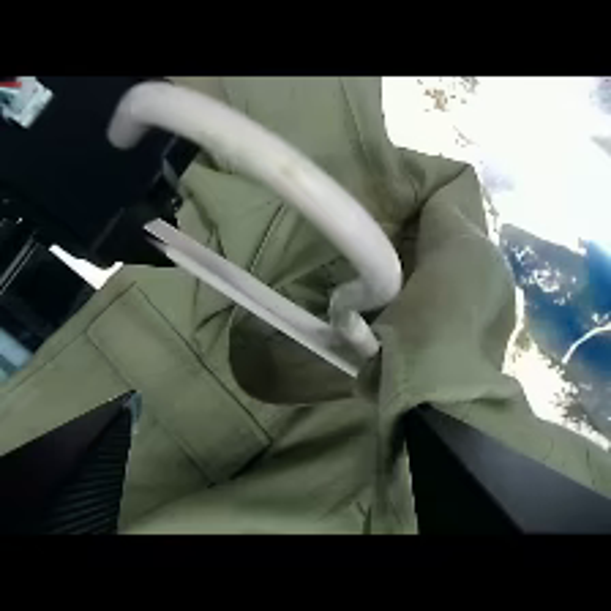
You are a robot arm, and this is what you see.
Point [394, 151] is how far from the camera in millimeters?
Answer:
437 mm
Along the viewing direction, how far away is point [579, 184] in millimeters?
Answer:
448 mm
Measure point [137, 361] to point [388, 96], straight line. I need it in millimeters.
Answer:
267 mm
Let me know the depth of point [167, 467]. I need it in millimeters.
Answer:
461 mm
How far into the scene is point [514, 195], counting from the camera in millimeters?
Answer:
454 mm
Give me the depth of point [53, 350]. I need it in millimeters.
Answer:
483 mm
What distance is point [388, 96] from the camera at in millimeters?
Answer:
456 mm
